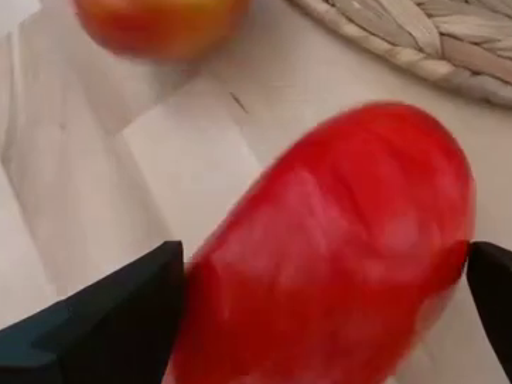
Is the red elongated fruit near (x=323, y=278) at a distance of less than 1 inch from the tips of the gripper fingers? Yep
